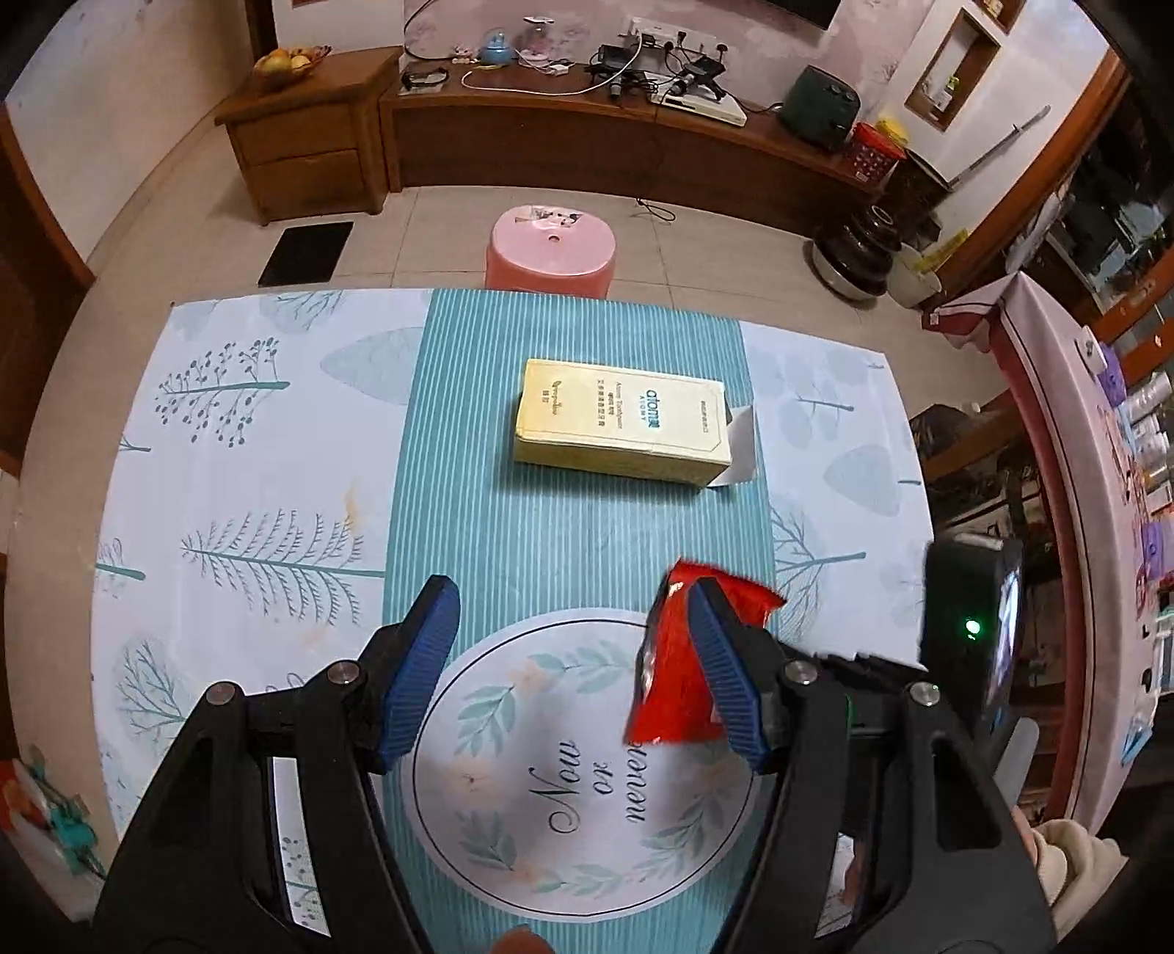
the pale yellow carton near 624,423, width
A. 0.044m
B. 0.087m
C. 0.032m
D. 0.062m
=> D. 0.062m
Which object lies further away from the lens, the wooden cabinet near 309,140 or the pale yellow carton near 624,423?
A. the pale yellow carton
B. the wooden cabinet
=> B. the wooden cabinet
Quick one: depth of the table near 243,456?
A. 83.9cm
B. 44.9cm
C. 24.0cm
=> C. 24.0cm
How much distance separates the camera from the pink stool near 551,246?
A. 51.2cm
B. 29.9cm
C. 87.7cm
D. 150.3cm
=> C. 87.7cm
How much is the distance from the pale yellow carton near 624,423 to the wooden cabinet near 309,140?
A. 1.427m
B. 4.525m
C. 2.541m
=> A. 1.427m
